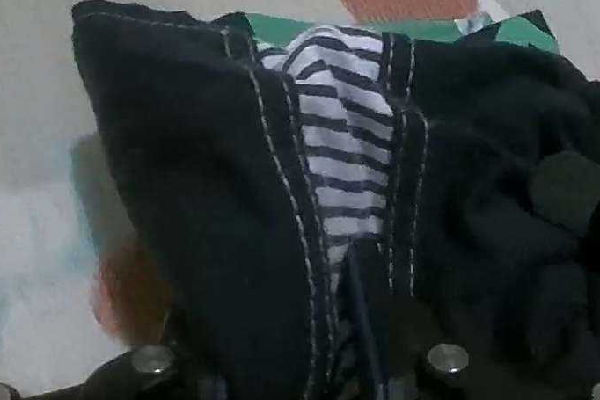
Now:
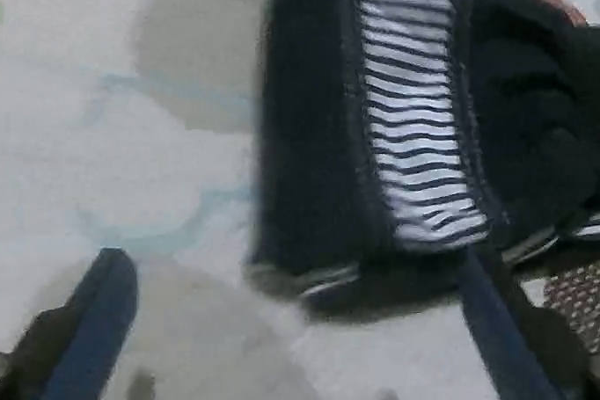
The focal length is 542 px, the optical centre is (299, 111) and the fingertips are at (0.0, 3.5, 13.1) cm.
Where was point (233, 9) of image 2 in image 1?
[33, 1]
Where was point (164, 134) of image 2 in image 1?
out of view
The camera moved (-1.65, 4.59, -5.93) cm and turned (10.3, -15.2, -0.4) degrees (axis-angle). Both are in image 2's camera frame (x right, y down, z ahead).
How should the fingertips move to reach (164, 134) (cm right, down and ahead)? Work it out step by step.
Match in image 1: out of view, so can't triangulate
Depth ≈ 22.6 cm
Right of the camera = (x − centre x) × depth / focal length = (164 − 299) × 22.6 / 542 = -5.6 cm
Down from the camera = (y − centre y) × depth / focal length = (134 − 111) × 22.6 / 542 = 1.0 cm
From the fingertips = (right, down, depth) − fingertips = (-5.6, 1.0, 22.6) − (0.0, 3.5, 13.1) = (-5.6, -2.5, 9.5) cm
Would closing now pinch that exact spot? no
